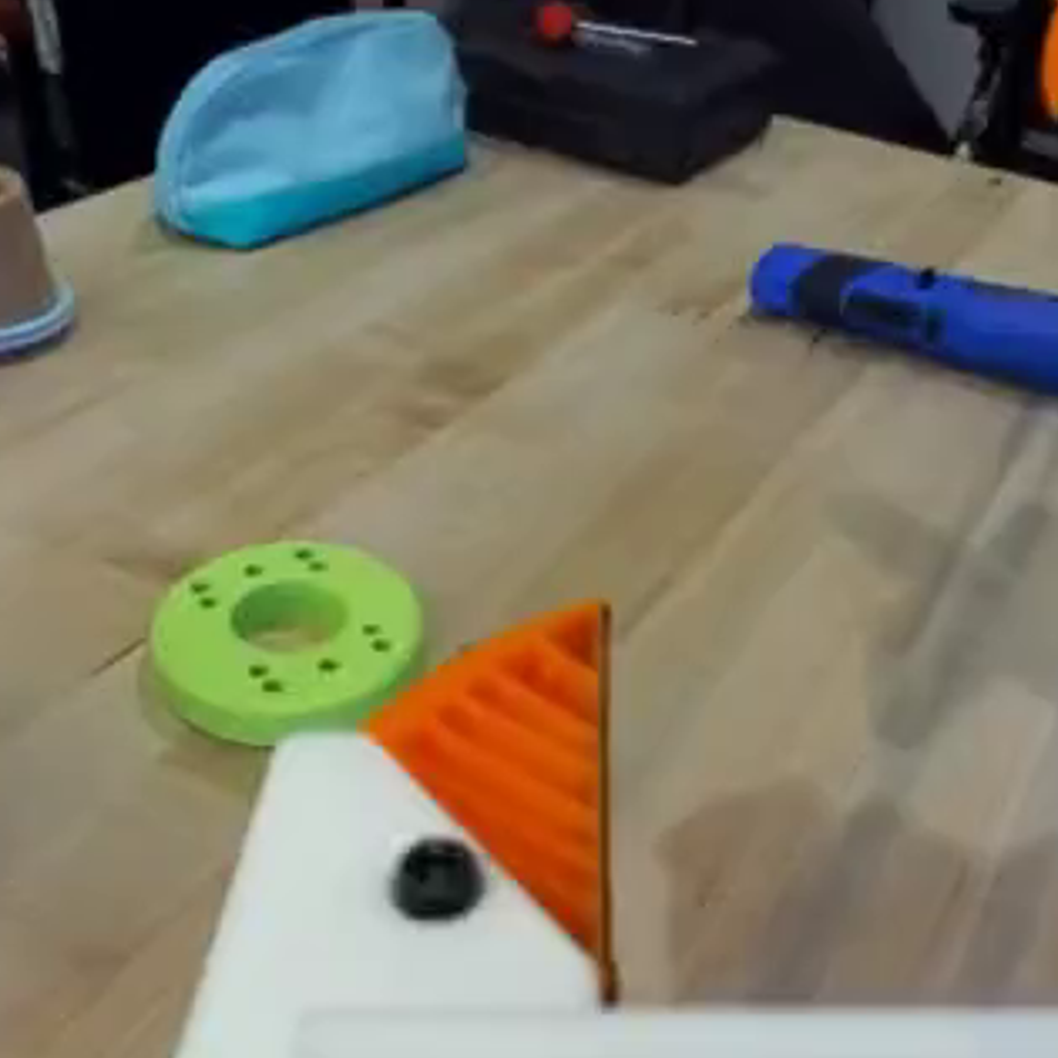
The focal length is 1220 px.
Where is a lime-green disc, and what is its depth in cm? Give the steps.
Pixel: (287, 626)
Edges: (153, 668), (422, 612)
Span in the image = sqrt((422 - 153)**2 + (668 - 612)**2) = 275 px
Real span ~ 8.7 cm
Distance from the camera = focal length * real span / span in the image = 1220 * 8.7 / 275 = 38.6 cm
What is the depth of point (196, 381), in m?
0.56
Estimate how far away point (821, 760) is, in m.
0.40
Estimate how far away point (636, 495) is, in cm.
51.6
